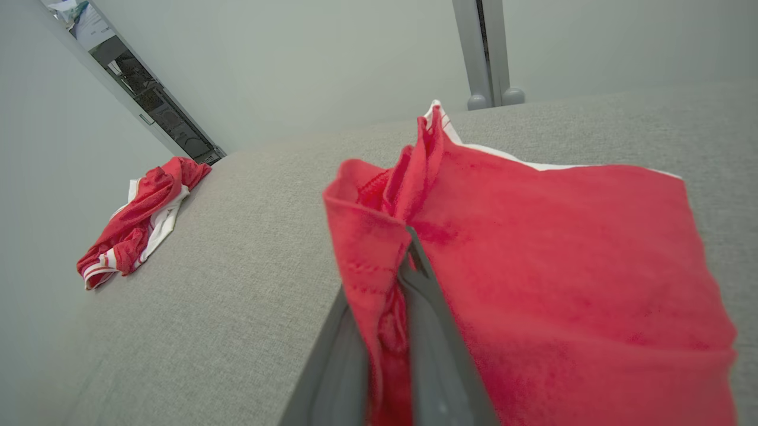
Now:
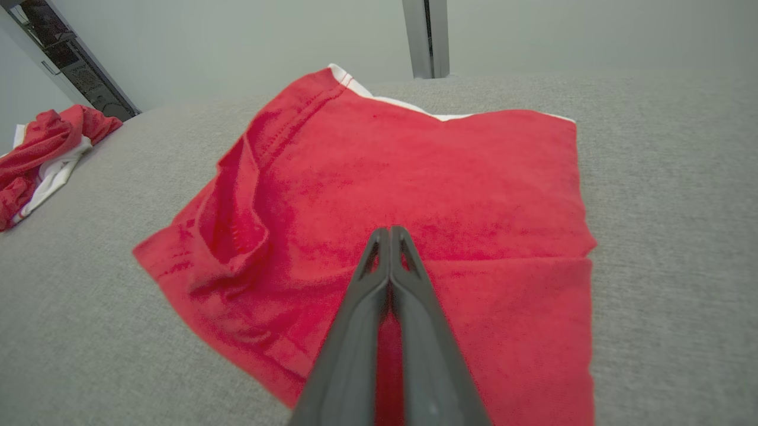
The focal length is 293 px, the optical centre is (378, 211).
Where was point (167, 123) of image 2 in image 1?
[250, 169]
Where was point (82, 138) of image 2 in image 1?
[181, 187]
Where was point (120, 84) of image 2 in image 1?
[200, 124]
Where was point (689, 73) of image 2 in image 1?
out of view
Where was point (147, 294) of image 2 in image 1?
[261, 349]
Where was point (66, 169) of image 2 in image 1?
[171, 216]
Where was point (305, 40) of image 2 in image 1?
[362, 70]
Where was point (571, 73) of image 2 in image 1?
[661, 96]
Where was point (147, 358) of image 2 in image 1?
[270, 413]
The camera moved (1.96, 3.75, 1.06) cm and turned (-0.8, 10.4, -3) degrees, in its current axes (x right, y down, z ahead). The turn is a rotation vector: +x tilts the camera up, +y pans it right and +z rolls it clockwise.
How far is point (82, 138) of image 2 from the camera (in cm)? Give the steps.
Same point in image 1: (181, 187)
Lens distortion: too large to triangulate
Estimated depth ≈ 38.0 cm
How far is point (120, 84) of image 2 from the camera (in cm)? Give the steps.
Same point in image 1: (200, 124)
Lens distortion: too large to triangulate
Estimated depth ≈ 90.2 cm
